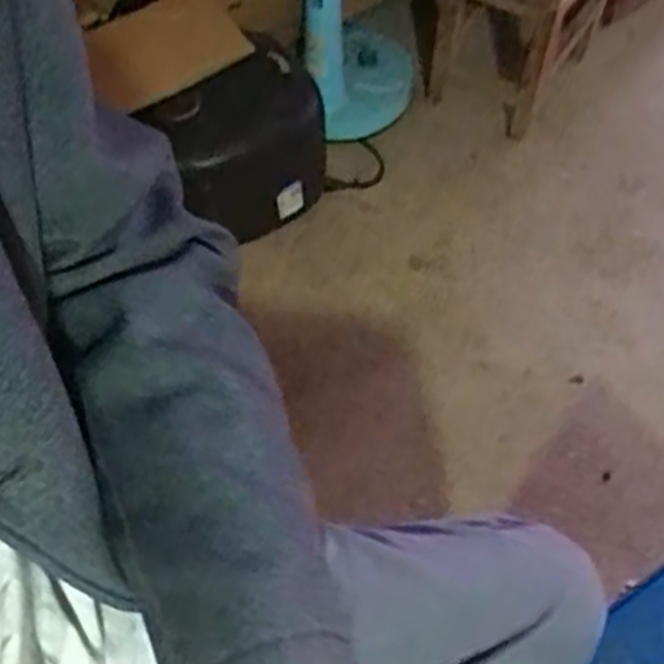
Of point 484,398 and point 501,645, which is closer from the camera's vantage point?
point 501,645

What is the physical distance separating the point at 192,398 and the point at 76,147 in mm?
103

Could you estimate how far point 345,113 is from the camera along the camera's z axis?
1.242 meters

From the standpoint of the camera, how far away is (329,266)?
1196mm

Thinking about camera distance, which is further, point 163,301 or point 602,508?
point 602,508

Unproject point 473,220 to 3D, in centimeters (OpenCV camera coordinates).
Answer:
(19.6, -15.5, 117.6)

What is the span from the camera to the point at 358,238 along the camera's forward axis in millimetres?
1217

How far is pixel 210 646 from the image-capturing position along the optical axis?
27.5 centimetres

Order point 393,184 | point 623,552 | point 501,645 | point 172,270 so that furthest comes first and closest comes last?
point 393,184 → point 623,552 → point 501,645 → point 172,270

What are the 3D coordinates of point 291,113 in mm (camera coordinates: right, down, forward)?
(-51, -274, 1061)

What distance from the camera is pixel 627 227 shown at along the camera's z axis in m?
1.317

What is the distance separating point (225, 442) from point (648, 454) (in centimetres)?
88.6

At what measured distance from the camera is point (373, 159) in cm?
124.5

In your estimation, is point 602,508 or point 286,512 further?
point 602,508

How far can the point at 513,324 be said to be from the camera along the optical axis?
1.188m

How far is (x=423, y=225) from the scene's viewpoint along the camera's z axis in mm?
1198

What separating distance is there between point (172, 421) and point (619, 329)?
100.2 cm

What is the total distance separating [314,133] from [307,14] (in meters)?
0.180

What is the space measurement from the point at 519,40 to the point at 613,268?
13.96 inches

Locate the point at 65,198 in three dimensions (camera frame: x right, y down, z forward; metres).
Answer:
(-0.103, -0.051, 0.323)

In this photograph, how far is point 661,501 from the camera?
1.042 m

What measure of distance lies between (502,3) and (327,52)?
0.794ft

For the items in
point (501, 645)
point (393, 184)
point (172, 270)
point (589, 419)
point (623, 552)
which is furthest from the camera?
point (393, 184)
